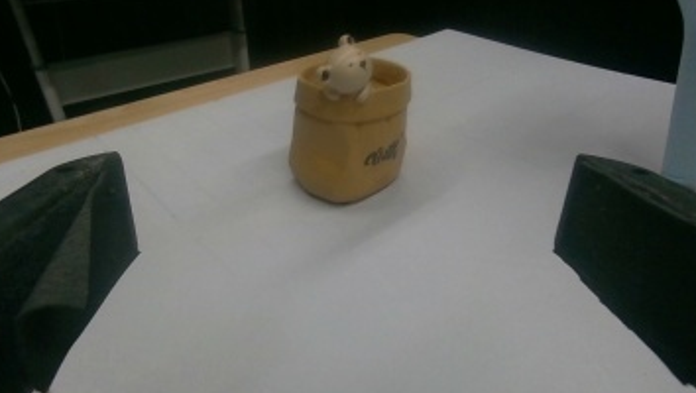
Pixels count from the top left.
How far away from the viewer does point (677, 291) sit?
0.070 m
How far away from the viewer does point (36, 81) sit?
1.374 m
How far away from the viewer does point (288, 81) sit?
0.481 m
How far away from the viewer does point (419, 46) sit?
0.602 m
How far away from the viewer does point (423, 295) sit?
0.228 m
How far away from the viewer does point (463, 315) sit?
0.218 m
